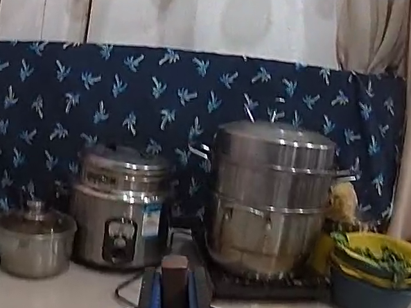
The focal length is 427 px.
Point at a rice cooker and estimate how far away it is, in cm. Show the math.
Location: (121, 216)
Edge pixels: (71, 205), (166, 209)
Span in the image = √((166 - 71)² + (209 - 205)²) = 95 px
True span ≈ 21.6 cm
Depth = focal length · true span / span in the image = 427 · 21.6 / 95 = 97.1 cm
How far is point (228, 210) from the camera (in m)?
0.892
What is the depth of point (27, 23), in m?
1.183
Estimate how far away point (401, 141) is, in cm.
117.3
